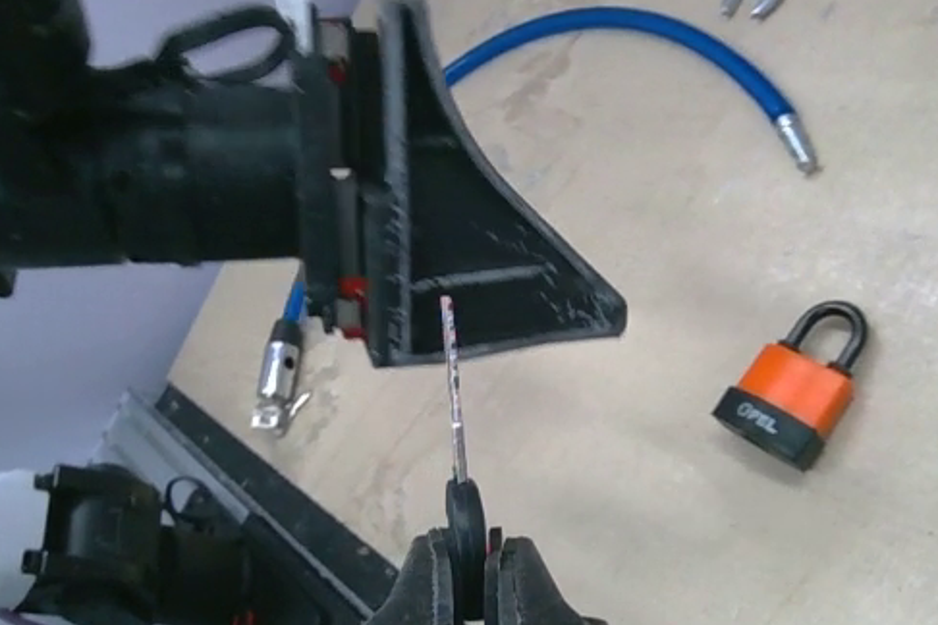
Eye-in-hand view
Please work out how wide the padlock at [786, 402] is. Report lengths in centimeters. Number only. 4.2
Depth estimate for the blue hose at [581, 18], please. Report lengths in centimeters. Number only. 54.4
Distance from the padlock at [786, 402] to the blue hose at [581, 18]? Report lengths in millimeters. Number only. 321
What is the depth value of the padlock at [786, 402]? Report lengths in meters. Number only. 0.348
